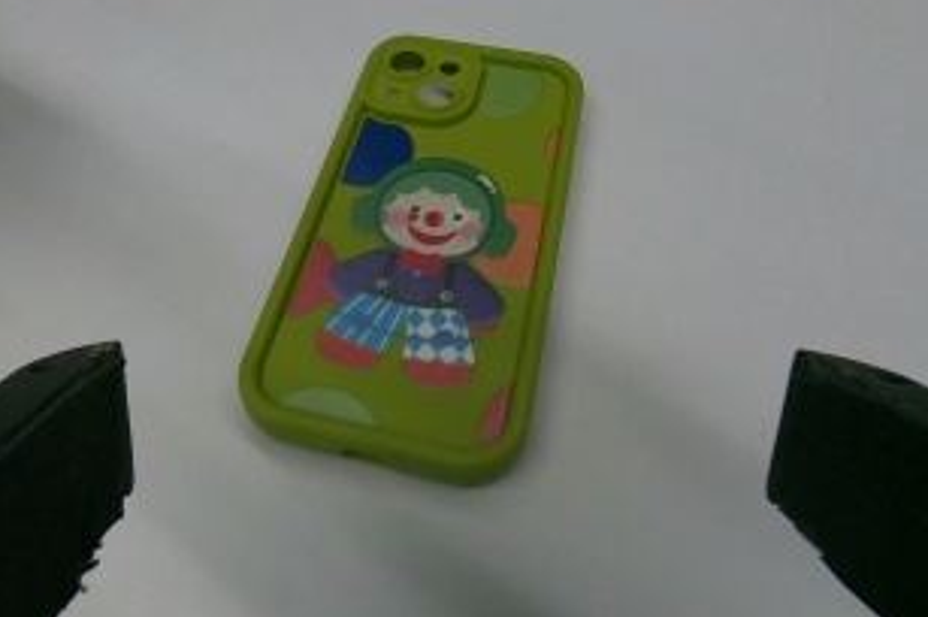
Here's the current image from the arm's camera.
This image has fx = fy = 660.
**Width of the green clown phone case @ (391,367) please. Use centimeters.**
7.4

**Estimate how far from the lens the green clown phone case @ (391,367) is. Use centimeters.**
17.1

